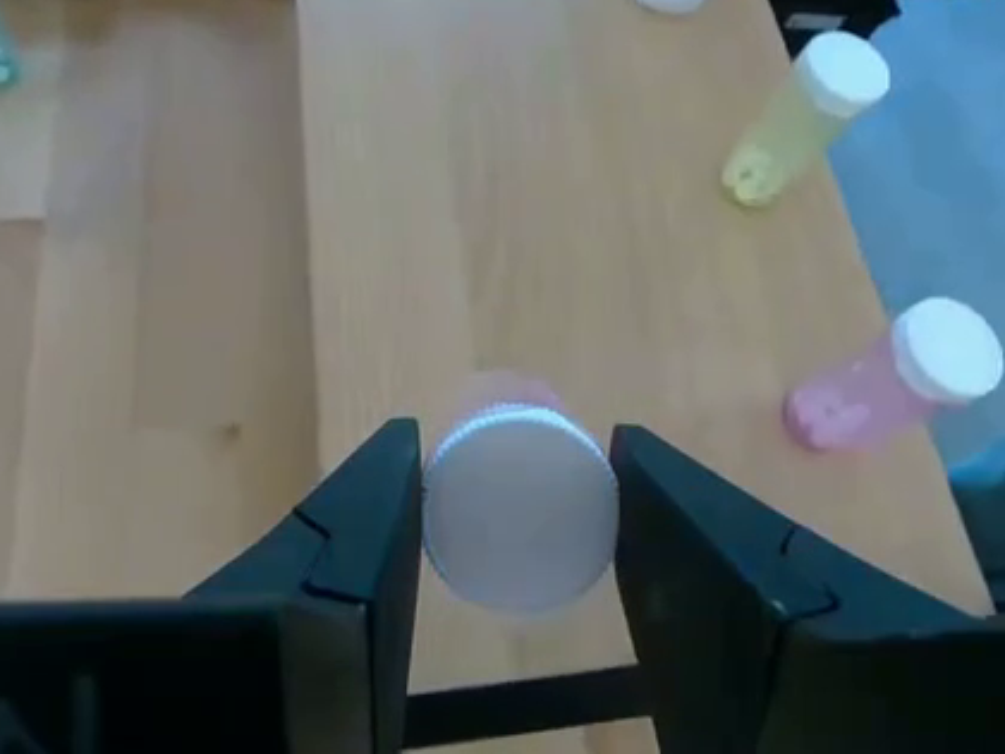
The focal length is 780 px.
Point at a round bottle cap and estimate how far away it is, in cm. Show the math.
Pixel: (841, 63)
Endpoints: (819, 33), (865, 107)
Size in pixels = √((865 - 819)² + (107 - 33)²) = 87 px
True size ≈ 2.6 cm
Depth = focal length × true size / size in pixels = 780 × 2.6 / 87 = 23.3 cm
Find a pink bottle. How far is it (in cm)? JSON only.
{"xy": [932, 367], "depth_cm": 19.0}
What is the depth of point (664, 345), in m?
0.251
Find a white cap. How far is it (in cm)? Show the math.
Pixel: (522, 501)
Endpoints: (520, 405), (520, 613)
Size in pixels = 613 - 405 = 208 px
True size ≈ 2.9 cm
Depth = focal length × true size / size in pixels = 780 × 2.9 / 208 = 10.9 cm
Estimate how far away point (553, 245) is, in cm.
26.0
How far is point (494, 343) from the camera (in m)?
0.242
